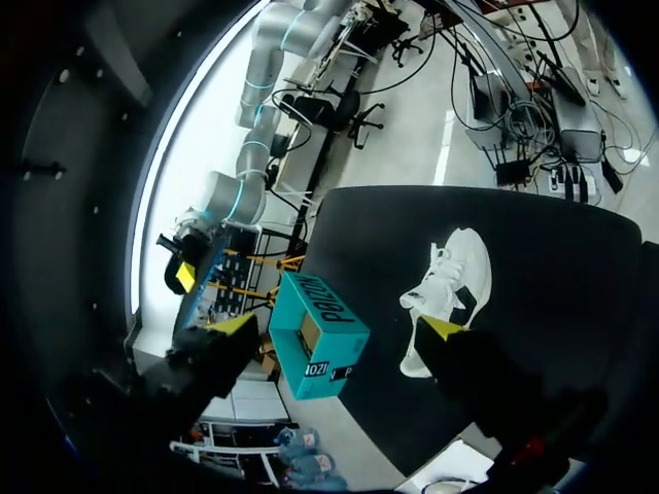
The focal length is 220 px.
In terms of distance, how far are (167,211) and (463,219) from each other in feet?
11.23

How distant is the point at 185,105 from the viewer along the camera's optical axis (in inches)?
80.48

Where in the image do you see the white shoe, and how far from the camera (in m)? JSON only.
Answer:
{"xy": [450, 291], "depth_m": 0.306}

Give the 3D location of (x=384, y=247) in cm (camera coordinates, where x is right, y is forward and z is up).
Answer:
(14.5, 61.3, -1.5)

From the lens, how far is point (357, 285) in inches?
26.50

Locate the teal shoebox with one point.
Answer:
[317, 338]

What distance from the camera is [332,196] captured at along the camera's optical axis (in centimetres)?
101.1

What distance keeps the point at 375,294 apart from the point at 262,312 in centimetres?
318.5

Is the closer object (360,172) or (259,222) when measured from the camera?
(360,172)

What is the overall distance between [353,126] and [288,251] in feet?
6.87

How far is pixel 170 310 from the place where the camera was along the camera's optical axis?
270.4 cm

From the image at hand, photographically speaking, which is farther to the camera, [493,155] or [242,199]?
[493,155]

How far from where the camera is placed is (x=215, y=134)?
8.286 feet

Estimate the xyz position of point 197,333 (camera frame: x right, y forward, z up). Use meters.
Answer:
(-0.057, 0.071, -0.038)

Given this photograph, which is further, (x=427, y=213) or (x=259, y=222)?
(x=259, y=222)

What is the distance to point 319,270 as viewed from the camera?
3.027 feet

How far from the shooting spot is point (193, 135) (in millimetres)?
2382

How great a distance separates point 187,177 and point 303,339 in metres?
2.89

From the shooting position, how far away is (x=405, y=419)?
1.202ft
